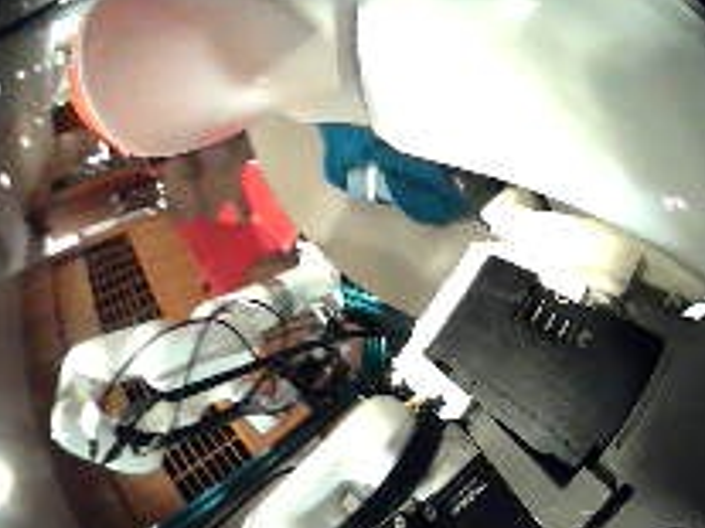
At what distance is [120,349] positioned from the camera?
1.005ft

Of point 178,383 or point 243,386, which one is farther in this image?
point 243,386

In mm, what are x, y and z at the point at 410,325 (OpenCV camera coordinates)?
(124, 128, 535)

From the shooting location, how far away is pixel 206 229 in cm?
120.9

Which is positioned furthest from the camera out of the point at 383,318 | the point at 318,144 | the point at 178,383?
the point at 383,318

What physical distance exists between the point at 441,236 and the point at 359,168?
0.472 feet

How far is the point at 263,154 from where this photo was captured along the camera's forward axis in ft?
1.805

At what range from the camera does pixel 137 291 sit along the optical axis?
2885 mm

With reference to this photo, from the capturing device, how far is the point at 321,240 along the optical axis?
50.0 centimetres

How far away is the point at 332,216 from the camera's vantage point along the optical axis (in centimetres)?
46.4

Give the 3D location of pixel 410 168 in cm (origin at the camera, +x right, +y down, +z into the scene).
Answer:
(6.5, -10.9, 28.9)

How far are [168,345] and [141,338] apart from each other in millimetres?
79

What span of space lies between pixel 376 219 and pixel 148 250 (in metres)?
4.223

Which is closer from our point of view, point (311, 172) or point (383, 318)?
point (311, 172)

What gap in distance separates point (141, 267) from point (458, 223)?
4199 millimetres

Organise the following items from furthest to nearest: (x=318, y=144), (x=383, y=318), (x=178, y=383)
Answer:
(x=383, y=318) > (x=318, y=144) > (x=178, y=383)

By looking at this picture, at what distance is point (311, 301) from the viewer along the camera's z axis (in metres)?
0.602

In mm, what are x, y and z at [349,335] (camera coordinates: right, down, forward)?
(-7, 155, 553)

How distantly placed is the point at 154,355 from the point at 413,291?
394 millimetres

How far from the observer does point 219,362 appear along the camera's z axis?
0.359 m

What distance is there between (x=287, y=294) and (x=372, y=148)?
35.2cm

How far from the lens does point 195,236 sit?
1165 millimetres
